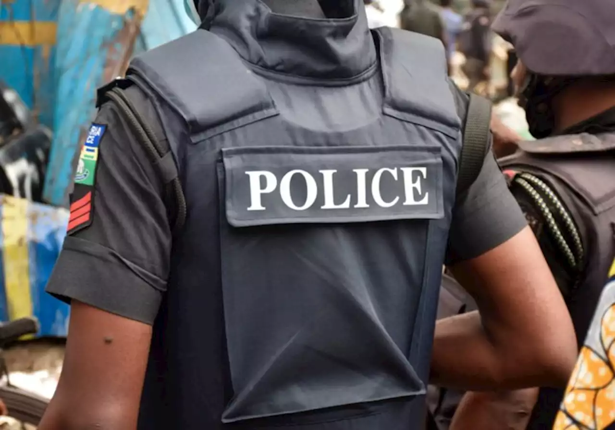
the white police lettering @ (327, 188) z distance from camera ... 1.31 m
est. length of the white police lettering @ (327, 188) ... 0.20 m
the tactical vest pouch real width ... 0.24 m
